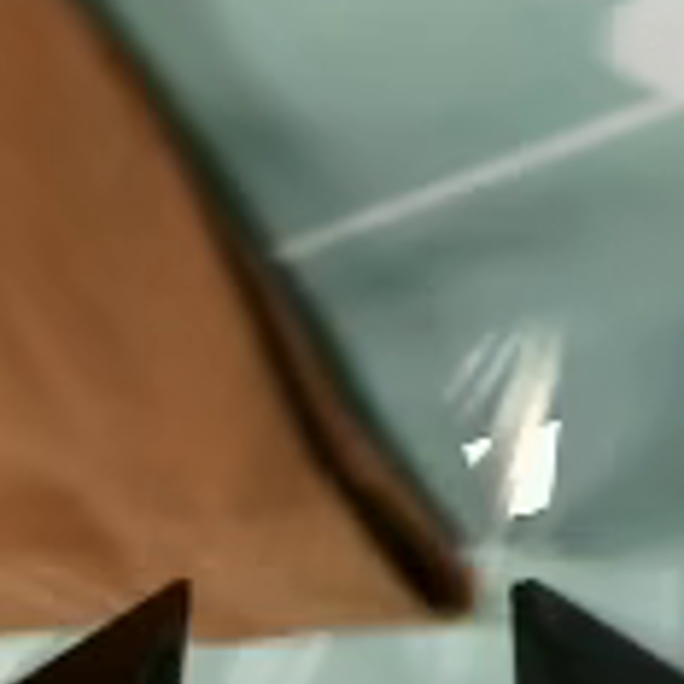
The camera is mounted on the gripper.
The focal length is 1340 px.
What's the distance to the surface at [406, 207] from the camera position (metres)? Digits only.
0.160
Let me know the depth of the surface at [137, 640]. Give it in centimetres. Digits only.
16.8
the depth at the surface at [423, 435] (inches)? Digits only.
7.2
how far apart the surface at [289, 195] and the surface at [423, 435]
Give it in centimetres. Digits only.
3.9
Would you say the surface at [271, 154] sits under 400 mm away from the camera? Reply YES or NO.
YES
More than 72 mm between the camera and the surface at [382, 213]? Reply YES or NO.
YES
